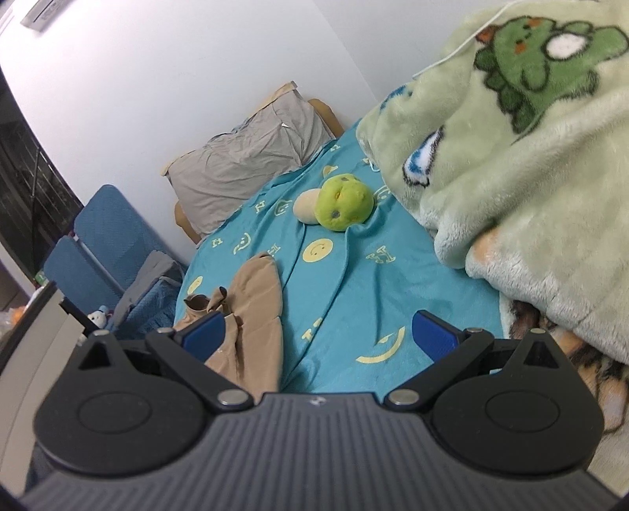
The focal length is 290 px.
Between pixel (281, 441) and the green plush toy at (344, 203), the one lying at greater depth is the green plush toy at (344, 203).
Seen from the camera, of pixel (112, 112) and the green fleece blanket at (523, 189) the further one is pixel (112, 112).
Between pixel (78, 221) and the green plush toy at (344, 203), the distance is 145 centimeters.
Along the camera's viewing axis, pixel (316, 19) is 109 centimeters out.
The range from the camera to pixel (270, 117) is 111 centimeters.
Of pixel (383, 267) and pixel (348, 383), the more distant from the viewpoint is pixel (383, 267).
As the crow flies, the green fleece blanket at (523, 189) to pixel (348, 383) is 27 centimeters.
